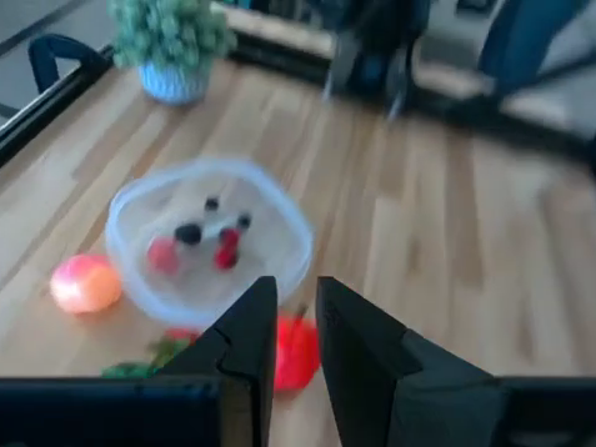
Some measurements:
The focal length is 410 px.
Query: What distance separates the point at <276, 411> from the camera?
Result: 0.319 meters.
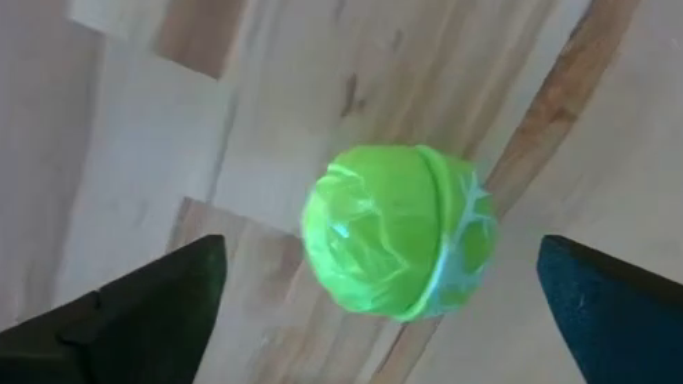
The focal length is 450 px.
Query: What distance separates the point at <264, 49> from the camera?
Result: 0.126 meters.
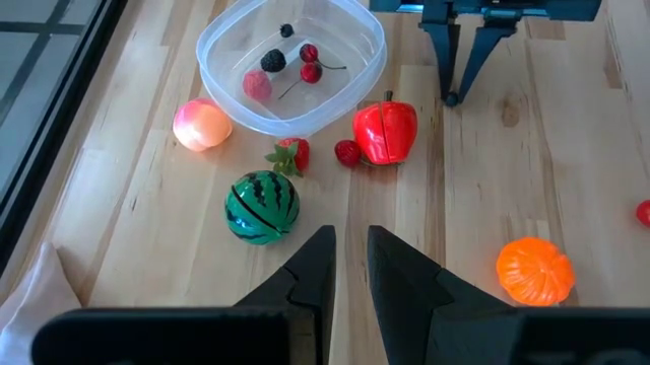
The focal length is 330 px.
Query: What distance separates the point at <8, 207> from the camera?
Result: 0.316 meters.
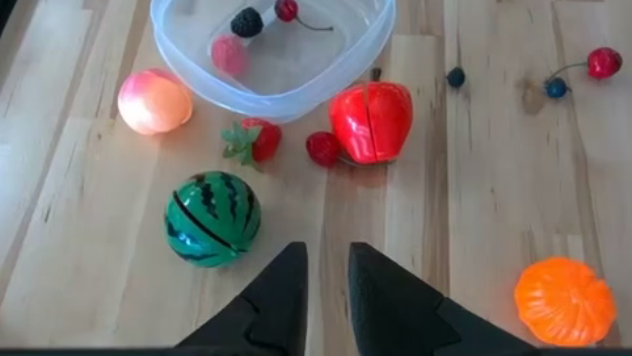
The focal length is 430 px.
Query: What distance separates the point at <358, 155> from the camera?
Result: 0.294 meters.
